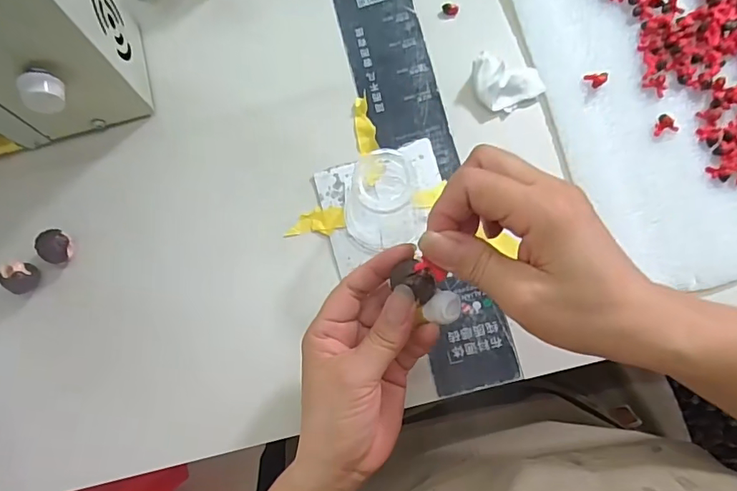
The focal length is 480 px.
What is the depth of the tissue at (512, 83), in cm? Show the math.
Opposite edges: (471, 85), (545, 86)
Actual size ≈ 5.3 cm
Apparent size = √((545 - 471)² + (86 - 85)²) = 74 px
Depth = focal length × actual size / apparent size = 480 × 5.3 / 74 = 34.4 cm
